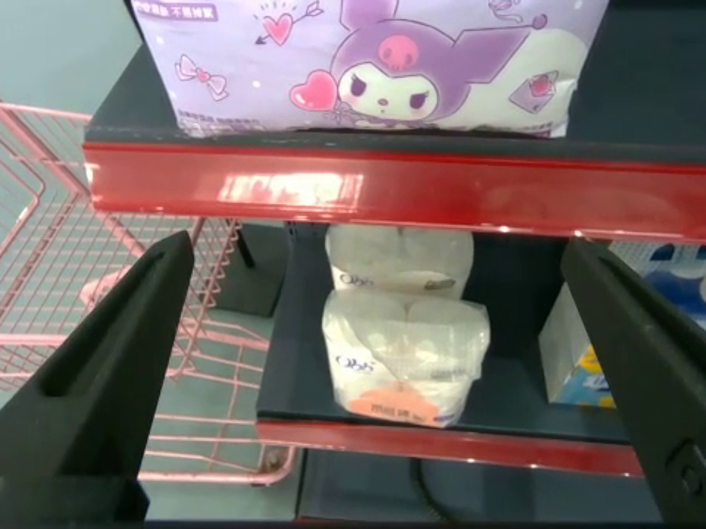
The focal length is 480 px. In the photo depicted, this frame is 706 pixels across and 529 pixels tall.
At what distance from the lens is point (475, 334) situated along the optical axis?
462 millimetres

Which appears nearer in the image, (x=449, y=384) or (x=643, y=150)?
(x=643, y=150)

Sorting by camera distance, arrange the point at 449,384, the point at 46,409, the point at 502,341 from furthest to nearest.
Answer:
1. the point at 502,341
2. the point at 449,384
3. the point at 46,409

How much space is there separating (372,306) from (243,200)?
0.25 metres

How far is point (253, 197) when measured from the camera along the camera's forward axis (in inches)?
10.13

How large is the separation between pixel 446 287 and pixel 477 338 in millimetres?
74

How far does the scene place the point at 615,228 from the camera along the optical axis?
24.5 cm

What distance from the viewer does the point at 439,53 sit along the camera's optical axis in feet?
0.64

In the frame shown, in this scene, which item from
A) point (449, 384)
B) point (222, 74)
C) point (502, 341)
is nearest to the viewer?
point (222, 74)

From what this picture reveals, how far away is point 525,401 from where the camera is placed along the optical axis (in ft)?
1.94

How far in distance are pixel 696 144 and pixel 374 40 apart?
16.9 cm

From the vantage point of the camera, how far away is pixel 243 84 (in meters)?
0.22

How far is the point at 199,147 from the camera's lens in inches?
9.87

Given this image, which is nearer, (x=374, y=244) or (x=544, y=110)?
(x=544, y=110)

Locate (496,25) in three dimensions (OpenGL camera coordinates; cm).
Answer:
(5.5, 9.1, -18.4)

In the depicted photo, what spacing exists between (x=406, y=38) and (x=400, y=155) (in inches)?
2.46

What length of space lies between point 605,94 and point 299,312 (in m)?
0.48

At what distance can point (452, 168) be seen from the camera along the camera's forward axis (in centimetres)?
24.2

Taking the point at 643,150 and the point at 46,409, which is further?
the point at 643,150

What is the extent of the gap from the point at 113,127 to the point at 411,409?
1.326ft

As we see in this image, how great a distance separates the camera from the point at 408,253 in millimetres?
519

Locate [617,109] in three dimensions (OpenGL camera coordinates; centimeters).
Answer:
(13.8, 8.1, -25.3)

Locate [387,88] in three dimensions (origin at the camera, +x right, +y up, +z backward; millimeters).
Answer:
(15, 76, -209)
